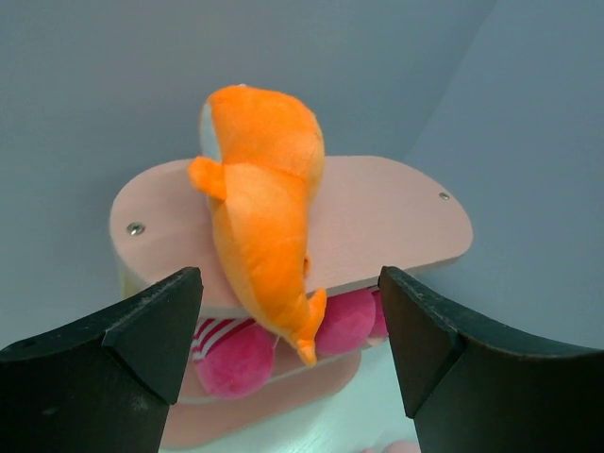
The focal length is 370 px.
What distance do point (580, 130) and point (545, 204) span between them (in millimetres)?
138

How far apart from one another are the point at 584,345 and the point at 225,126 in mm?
787

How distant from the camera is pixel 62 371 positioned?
0.209 feet

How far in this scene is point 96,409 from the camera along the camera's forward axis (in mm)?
74

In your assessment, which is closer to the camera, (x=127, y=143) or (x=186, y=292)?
(x=186, y=292)

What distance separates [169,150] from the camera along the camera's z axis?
408mm

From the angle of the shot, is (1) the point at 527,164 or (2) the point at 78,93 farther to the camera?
(1) the point at 527,164

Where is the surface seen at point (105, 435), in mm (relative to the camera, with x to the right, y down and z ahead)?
(-43, 44, 79)

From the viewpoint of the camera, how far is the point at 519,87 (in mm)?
657

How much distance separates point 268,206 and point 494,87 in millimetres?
635

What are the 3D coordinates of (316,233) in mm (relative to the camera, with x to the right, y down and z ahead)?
(11, 2, 345)

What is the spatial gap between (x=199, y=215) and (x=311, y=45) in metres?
0.281

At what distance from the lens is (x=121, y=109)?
1.141 feet

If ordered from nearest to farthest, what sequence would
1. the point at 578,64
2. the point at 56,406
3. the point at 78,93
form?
1. the point at 56,406
2. the point at 78,93
3. the point at 578,64

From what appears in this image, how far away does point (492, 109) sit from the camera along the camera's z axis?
2.295 ft

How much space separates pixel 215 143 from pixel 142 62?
142 mm

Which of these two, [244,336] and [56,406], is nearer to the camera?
[56,406]

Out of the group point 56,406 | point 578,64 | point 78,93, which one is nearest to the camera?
point 56,406

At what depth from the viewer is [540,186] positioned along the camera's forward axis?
677 mm

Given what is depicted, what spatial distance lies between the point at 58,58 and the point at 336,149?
429mm

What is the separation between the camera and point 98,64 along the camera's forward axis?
318 mm

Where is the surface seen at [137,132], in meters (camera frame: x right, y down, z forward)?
(-0.169, -0.100, 0.369)

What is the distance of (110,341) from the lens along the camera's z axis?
0.260 feet
